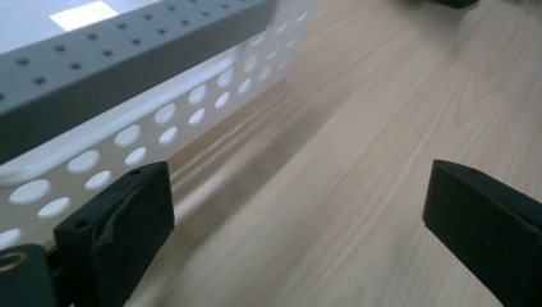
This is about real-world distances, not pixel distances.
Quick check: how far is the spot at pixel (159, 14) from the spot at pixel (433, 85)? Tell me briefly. 21.2 cm or so.
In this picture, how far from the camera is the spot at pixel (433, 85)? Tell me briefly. Roughly 21.0 cm.
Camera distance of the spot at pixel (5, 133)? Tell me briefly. Looks like 4.6 cm.
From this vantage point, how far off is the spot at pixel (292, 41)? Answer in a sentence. The depth is 14.2 cm.
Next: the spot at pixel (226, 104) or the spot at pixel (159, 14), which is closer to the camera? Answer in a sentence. It looks like the spot at pixel (159, 14) is nearer.
